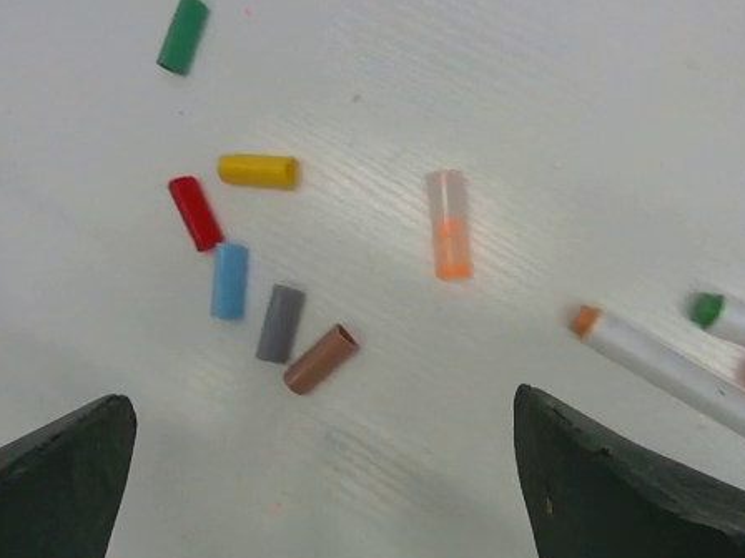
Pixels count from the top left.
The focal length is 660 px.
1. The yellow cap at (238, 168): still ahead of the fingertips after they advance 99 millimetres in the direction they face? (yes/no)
yes
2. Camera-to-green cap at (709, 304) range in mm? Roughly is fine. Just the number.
214
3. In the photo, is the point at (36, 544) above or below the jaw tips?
below
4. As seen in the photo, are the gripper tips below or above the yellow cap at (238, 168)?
below
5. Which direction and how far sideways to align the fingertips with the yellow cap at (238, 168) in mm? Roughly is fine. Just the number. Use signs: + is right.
-36
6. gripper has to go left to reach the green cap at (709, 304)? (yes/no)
no
